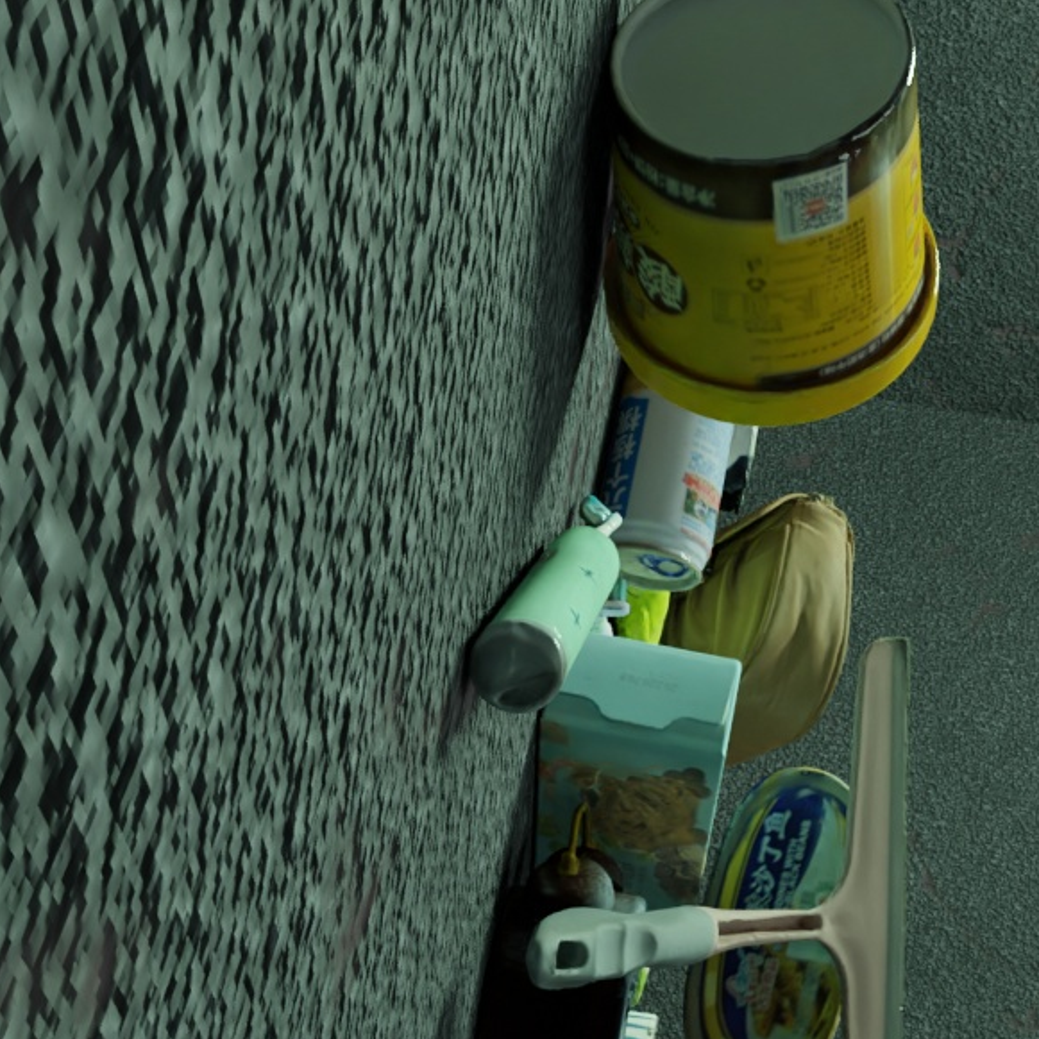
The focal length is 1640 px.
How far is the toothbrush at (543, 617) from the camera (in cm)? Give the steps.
Edge pixels: (620, 515), (486, 703)
Actual size parallel to the image plane ~ 7.5 cm
Apparent size = sqrt((620 - 486)**2 + (703 - 515)**2) = 231 px
Depth = focal length * actual size / apparent size = 1640 * 7.5 / 231 = 53.2 cm
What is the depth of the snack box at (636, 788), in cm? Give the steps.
Edge pixels: (692, 653), (648, 908)
Actual size parallel to the image plane ~ 11.1 cm
Apparent size = sqrt((692 - 648)**2 + (908 - 653)**2) = 259 px
Depth = focal length * actual size / apparent size = 1640 * 11.1 / 259 = 70.3 cm
